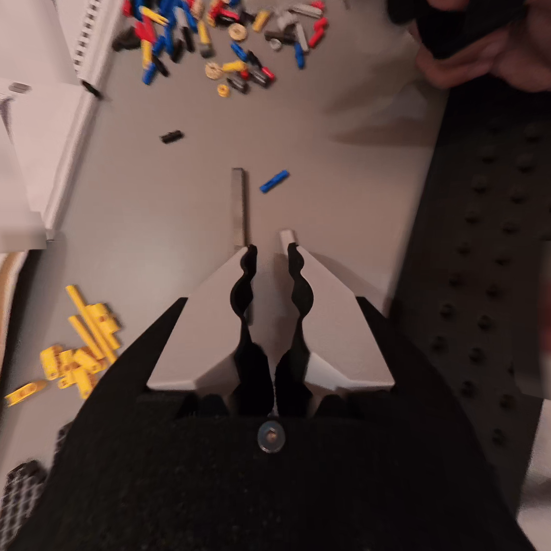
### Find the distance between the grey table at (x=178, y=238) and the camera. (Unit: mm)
178 millimetres from the camera.

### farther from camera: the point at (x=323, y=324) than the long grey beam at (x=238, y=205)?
no

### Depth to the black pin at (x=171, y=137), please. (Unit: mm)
Its depth is about 179 millimetres.

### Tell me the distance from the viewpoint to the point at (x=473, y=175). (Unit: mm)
Approximately 154 millimetres.

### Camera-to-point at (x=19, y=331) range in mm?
About 177 millimetres from the camera.

